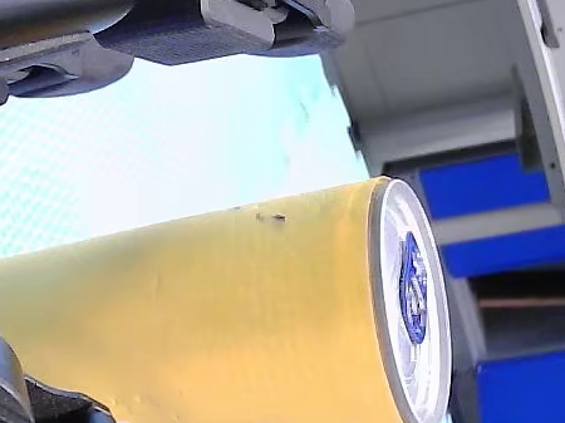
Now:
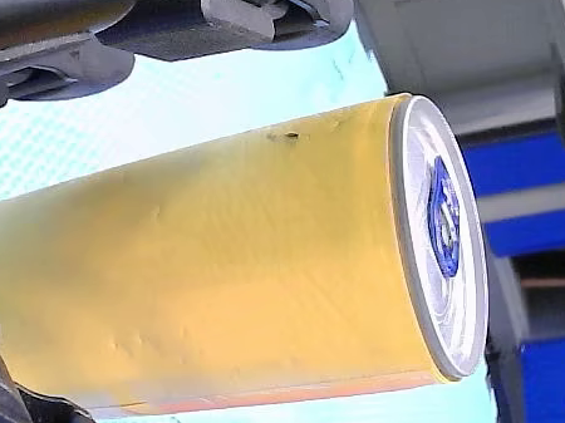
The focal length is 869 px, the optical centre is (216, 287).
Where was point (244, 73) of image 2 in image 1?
[215, 117]
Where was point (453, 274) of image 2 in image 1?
[421, 340]
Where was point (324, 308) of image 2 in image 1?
[307, 375]
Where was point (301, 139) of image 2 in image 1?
[288, 222]
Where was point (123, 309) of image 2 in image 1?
[124, 371]
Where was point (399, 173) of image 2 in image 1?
[376, 257]
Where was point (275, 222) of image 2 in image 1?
[264, 299]
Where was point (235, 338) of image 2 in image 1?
[226, 399]
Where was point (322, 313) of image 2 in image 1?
[304, 379]
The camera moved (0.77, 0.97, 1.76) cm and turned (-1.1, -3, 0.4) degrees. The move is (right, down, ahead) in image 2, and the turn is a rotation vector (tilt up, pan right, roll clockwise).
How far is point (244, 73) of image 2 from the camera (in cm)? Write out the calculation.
Match in image 1: (215, 117)
Lens distortion: too large to triangulate
Depth ≈ 40.2 cm
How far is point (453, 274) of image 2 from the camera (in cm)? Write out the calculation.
Match in image 1: (421, 340)
Lens distortion: too large to triangulate
Depth ≈ 15.7 cm
